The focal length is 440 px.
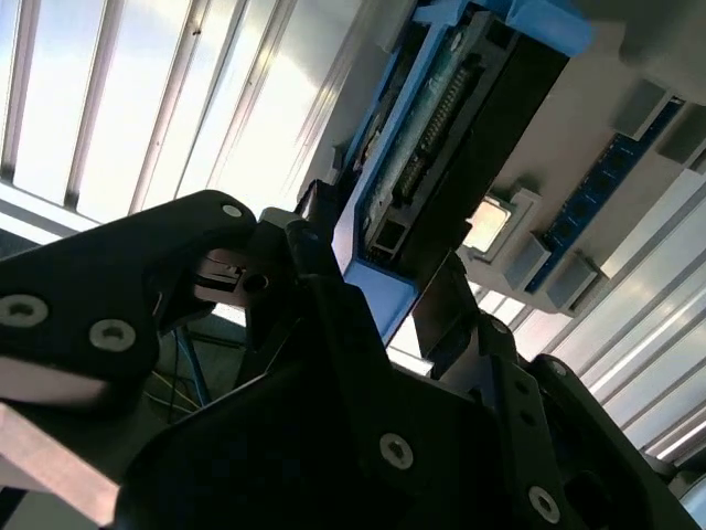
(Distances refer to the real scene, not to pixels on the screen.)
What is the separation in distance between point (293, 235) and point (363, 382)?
0.051 metres

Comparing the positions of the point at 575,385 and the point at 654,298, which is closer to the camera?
the point at 575,385

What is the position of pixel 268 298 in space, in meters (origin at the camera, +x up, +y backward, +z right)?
(-0.009, -0.111, -0.021)

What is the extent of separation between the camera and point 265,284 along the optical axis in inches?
4.32

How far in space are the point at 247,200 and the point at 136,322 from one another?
223 millimetres

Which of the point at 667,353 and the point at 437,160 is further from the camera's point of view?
the point at 667,353

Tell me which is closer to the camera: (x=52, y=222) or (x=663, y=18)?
(x=663, y=18)

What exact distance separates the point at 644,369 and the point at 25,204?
0.477 m

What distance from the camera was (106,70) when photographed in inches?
9.63

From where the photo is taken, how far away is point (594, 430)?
103mm

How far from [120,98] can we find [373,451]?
263 mm

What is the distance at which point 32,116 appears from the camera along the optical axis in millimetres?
258

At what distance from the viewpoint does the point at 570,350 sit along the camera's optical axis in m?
0.345

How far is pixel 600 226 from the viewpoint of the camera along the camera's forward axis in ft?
0.927

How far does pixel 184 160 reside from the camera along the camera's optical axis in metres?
0.271

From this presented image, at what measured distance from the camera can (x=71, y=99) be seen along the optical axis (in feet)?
0.829

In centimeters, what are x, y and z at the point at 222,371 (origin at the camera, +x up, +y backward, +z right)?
(-36.0, -143.1, -42.4)

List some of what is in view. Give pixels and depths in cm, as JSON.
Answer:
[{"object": "disk", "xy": [441, 142], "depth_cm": 11.0}]
